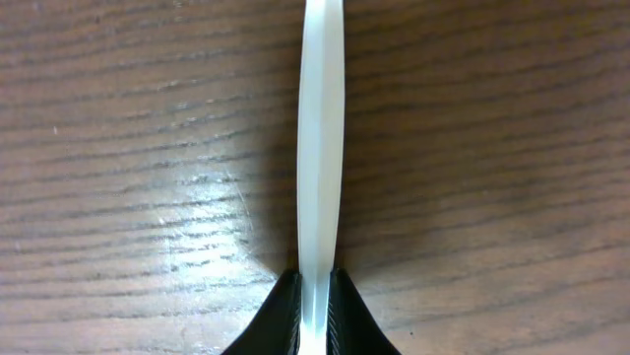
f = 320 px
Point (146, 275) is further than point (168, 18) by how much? That's about 2.3 centimeters.
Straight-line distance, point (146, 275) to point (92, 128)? About 4.6 centimeters apart.
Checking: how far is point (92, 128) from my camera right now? 8.5 centimeters, roughly.
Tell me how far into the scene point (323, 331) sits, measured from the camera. Depth: 9.7 centimeters.
